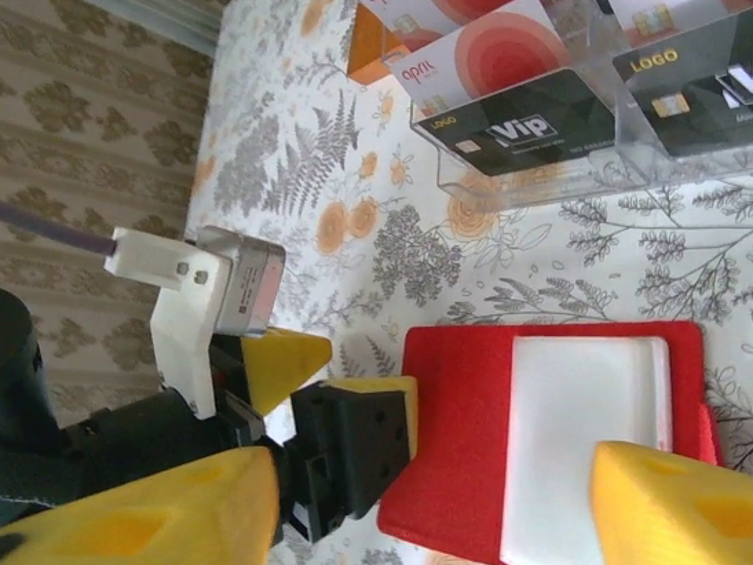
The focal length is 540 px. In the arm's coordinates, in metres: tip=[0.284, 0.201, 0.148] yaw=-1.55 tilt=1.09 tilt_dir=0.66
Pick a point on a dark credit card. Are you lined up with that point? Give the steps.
Dark credit card: at (543, 121)
Where the gripper would land if lowered straight down: (737, 462)
Gap right in the image ≈ -0.037 m
Gap up in the image ≈ 0.136 m
Image right, in the arm's axes = (cos(yaw), sin(yaw)) = (cos(-1.55), sin(-1.55)) = (0.021, -1.000)
Image up, in the arm's axes = (-sin(yaw), cos(yaw)) = (1.000, 0.021)
Move = gap right × image right + gap up × image up = -0.037 × (0.021, -1.000) + 0.136 × (1.000, 0.021) = (0.135, 0.040) m
Target = tip + move = (0.284, 0.201) + (0.135, 0.040) = (0.419, 0.241) m
Length of the move = √(0.135² + 0.040²) = 0.141 m
Lined up (within 0.02 m)? 0.141 ≥ 0.02, so no
